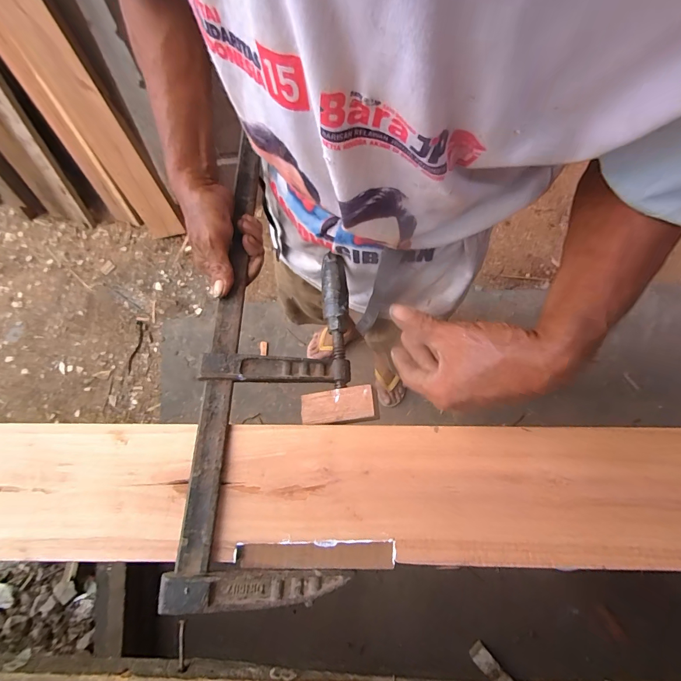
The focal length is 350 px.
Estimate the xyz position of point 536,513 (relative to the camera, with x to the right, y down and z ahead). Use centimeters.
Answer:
(18.8, 16.6, 34.0)

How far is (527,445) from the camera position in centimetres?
35.8

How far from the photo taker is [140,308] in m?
1.346

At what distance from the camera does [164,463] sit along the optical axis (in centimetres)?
36.0

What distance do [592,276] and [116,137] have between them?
4.278ft

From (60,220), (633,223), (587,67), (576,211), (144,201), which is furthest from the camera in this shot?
(60,220)

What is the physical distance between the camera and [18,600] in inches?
40.76

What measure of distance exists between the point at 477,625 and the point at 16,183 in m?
2.094

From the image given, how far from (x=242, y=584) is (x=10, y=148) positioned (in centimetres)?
153.1

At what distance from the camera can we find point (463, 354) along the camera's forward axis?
28.7 centimetres

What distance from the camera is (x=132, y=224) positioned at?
4.690 feet

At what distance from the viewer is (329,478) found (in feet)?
1.157

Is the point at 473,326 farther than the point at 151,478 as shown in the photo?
No

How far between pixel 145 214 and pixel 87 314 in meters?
0.439

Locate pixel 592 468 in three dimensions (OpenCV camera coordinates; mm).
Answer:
(250, 127, 352)

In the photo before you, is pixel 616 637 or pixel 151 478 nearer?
pixel 151 478

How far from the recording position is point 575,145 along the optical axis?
212mm

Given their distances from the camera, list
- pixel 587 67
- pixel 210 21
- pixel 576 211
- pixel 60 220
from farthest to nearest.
pixel 60 220
pixel 576 211
pixel 210 21
pixel 587 67

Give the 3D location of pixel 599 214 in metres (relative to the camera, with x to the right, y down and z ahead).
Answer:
(0.211, -0.102, 0.288)

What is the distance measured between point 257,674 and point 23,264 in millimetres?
1710

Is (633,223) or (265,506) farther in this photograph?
(265,506)

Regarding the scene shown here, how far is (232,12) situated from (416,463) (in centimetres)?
37.4

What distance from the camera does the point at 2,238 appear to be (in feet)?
4.668
